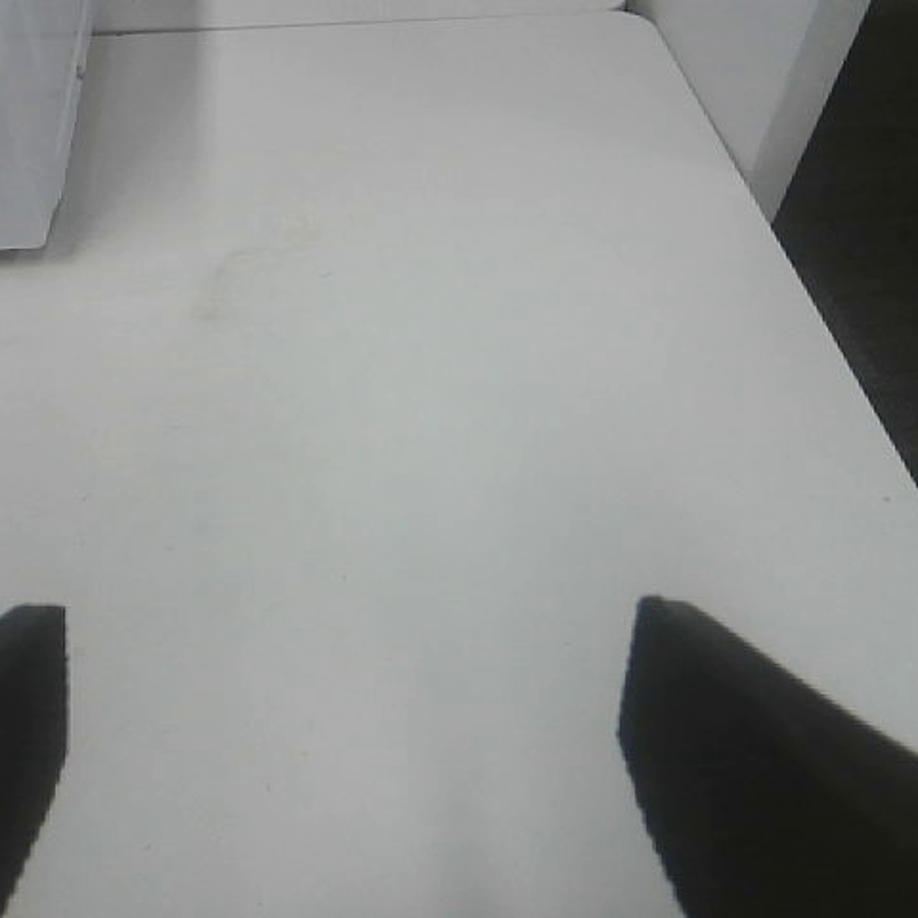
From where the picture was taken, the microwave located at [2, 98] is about 44.3 cm away.
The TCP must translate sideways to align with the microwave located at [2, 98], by 15.0 cm left.
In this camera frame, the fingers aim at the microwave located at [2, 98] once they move up.
